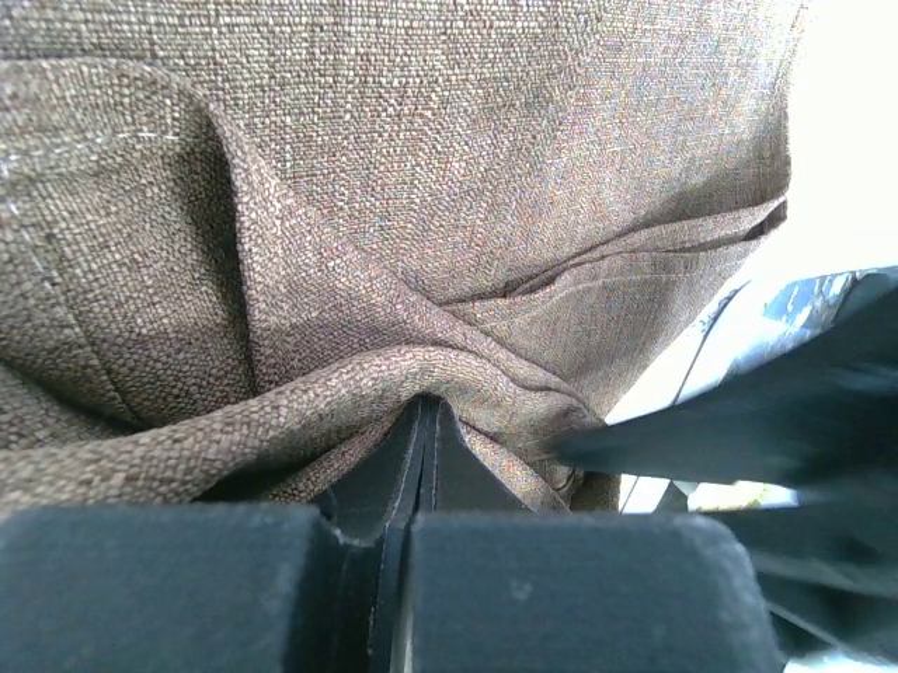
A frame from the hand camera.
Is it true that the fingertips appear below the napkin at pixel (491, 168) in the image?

yes

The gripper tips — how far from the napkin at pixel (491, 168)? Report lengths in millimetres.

65

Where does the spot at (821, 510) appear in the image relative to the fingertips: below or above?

below

